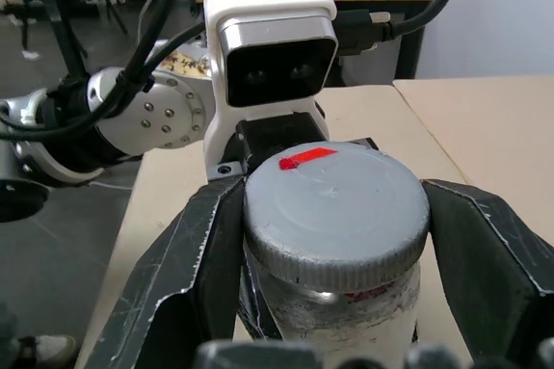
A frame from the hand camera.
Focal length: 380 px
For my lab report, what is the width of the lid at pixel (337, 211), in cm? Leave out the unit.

4.3

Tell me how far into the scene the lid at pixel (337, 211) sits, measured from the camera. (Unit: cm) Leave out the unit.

9.0

